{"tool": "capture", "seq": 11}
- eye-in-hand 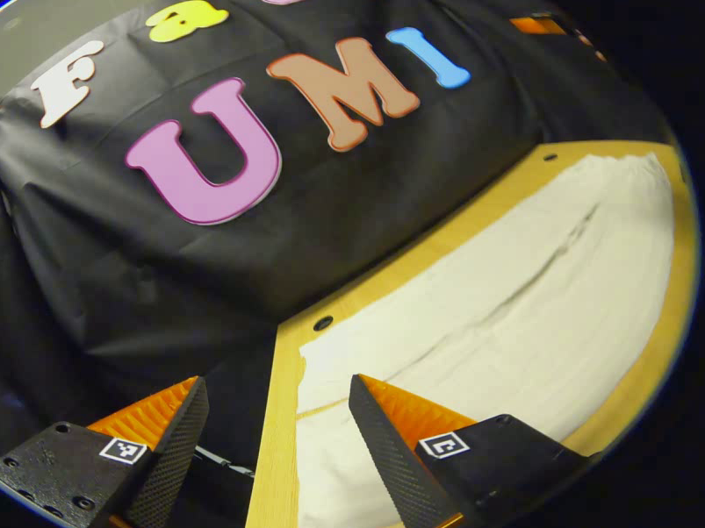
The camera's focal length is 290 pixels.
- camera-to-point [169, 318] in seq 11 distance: 575 millimetres
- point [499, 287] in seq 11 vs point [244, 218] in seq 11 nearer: point [499, 287] in seq 11
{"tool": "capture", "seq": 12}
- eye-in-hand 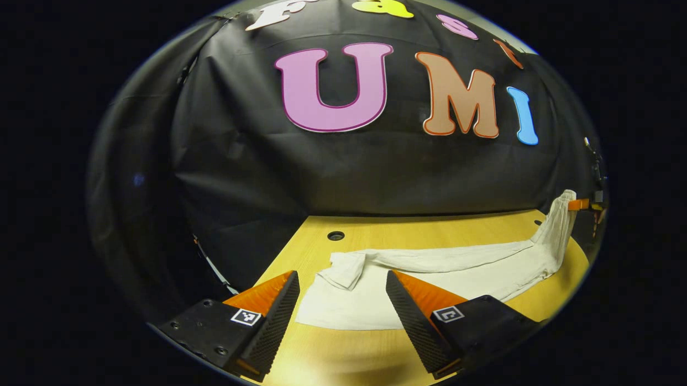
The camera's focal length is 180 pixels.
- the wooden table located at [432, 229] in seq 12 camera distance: 506 millimetres
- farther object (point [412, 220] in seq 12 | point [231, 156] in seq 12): point [412, 220] in seq 12
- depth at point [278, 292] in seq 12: 94 millimetres
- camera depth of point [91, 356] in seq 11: 444 millimetres
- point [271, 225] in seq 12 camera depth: 599 millimetres
